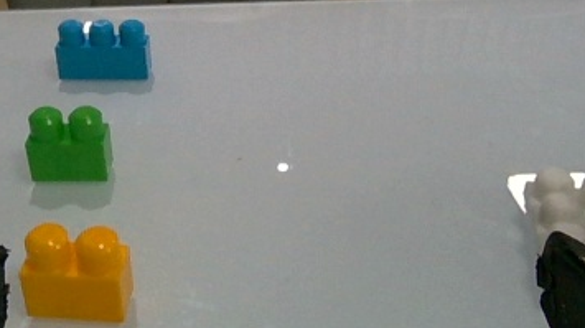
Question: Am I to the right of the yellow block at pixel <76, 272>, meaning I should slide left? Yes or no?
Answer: yes

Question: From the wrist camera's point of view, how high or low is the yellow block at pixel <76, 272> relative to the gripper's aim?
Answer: 23 cm down in the tool frame.

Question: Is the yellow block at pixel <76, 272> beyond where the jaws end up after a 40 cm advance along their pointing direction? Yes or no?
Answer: no

